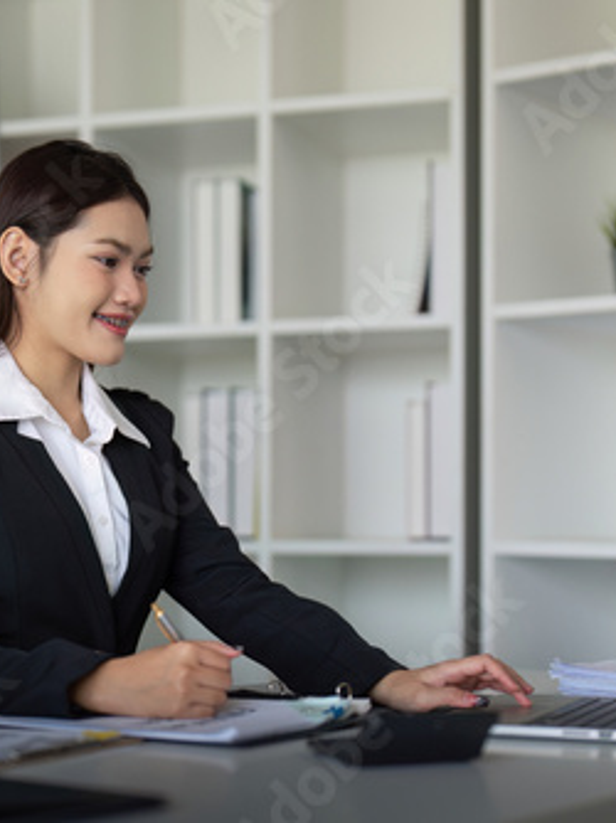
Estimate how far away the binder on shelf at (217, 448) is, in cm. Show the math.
Endpoints: (219, 388), (219, 521)
Real span ≈ 26.6 cm
Span in pixels = 521 − 388 = 133 px
Focal length ≈ 1580 px
Depth = focal length × real span / span in pixels = 1580 × 26.6 / 133 = 316.0 cm
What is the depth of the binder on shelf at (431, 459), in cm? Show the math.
Endpoints: (428, 380), (430, 540)
Real span ≈ 30.2 cm
Span in pixels = √((430 − 428)² + (540 − 380)²) = 160 px
Depth = focal length × real span / span in pixels = 1580 × 30.2 / 160 = 298.2 cm
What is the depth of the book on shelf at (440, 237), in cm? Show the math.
Endpoints: (444, 159), (433, 314)
Real span ≈ 29.1 cm
Span in pixels = √((444 − 433)² + (314 − 159)²) = 155 px
Depth = focal length × real span / span in pixels = 1580 × 29.1 / 155 = 296.6 cm
